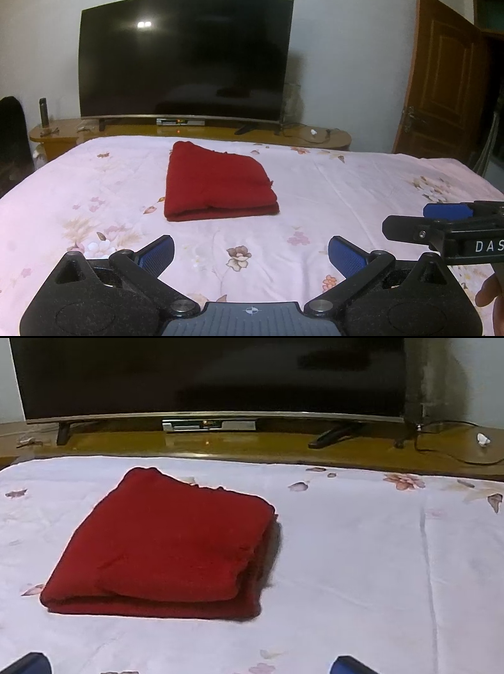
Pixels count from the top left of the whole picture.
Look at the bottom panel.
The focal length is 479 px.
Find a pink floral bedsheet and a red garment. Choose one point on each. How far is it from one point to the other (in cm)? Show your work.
Pink floral bedsheet: pixel (493, 561), depth: about 46.1 cm
Red garment: pixel (167, 555), depth: about 48.7 cm
Difference in the image plane: about 36.5 cm
Depth difference = 48.7 - 46.1 = 2.6 cm
Total distance = sqrt(difference in the image plane^2 + depth difference^2) = sqrt(36.5^2 + 2.6^2) = 36.6 cm
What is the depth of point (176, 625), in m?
0.448
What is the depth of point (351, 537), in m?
0.549
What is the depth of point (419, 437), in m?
1.101
